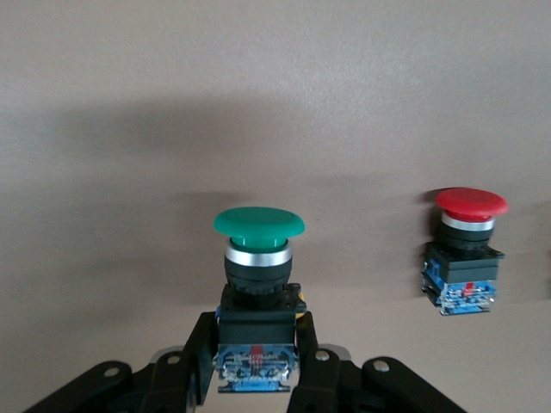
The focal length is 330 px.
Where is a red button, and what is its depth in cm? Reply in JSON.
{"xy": [466, 204], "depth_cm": 19.0}
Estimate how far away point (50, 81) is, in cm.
17.8
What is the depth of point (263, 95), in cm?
18.7
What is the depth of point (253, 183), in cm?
20.2
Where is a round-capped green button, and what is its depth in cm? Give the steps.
Location: (253, 227)
Edge pixels: (214, 228), (304, 228)
Apparent size = 304 - 214 = 90 px
True size ≈ 3.7 cm
Distance from the camera = focal length · true size / apparent size = 330 · 3.7 / 90 = 13.6 cm
